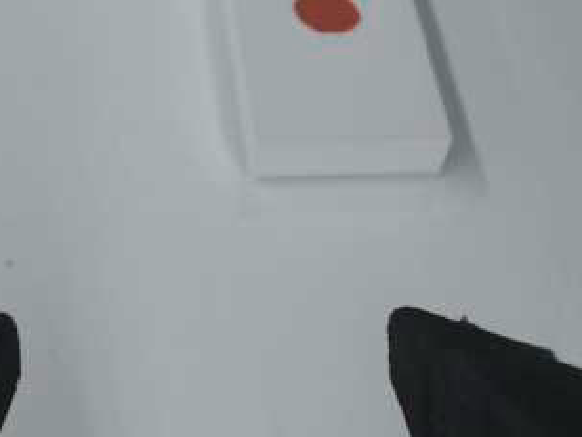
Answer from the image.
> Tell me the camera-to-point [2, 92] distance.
38.4 cm.
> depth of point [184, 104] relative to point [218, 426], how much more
6.5 cm.
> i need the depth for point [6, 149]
37.1 cm.
